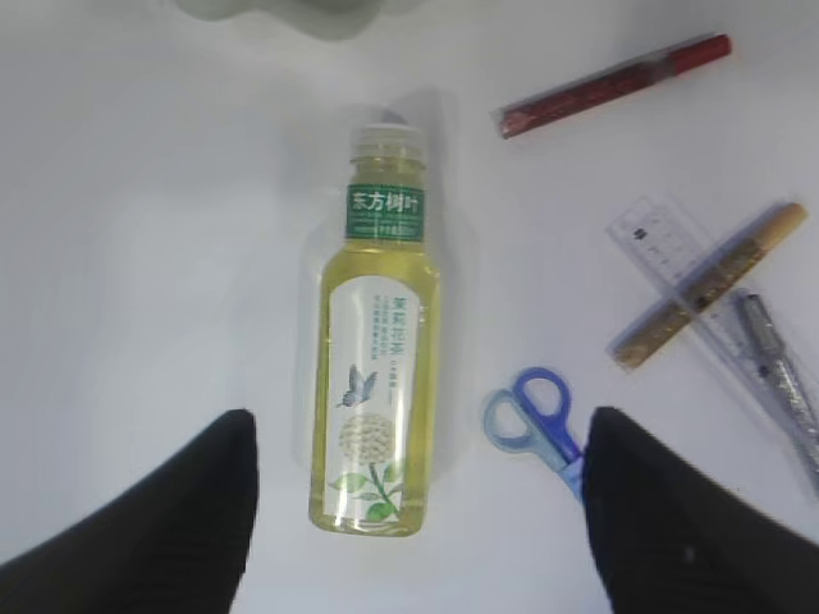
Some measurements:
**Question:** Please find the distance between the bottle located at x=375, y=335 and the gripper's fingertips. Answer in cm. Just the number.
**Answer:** 18.1

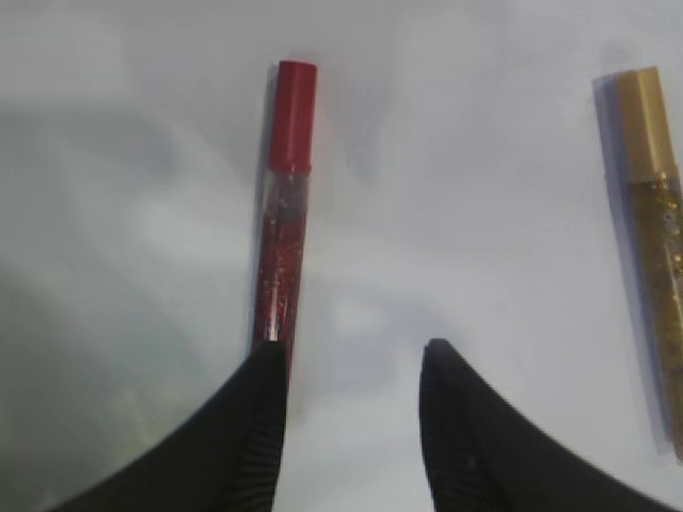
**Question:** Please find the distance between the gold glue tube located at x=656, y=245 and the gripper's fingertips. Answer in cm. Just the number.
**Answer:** 10.7

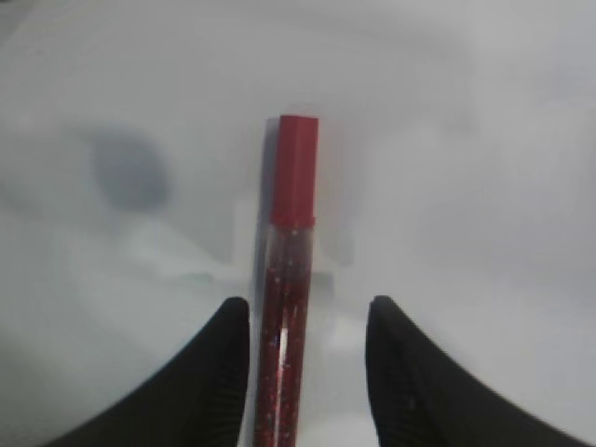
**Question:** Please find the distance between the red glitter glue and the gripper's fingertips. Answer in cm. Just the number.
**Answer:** 2.2

